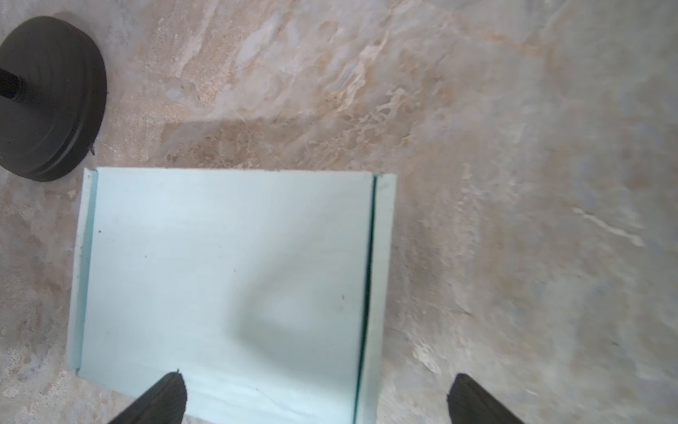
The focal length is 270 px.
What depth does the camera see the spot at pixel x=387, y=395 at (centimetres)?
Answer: 13.5 cm.
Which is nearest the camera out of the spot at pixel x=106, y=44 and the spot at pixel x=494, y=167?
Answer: The spot at pixel x=494, y=167.
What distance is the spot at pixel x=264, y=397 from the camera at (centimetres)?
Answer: 11.0 cm.
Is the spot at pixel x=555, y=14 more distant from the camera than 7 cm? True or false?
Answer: True.
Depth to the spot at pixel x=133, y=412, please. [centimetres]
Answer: 6.6 cm.
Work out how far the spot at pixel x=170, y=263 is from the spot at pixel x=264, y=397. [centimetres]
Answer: 7.3 cm.
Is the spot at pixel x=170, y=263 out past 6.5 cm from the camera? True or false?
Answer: True.
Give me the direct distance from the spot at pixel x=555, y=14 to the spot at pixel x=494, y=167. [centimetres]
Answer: 7.0 cm.
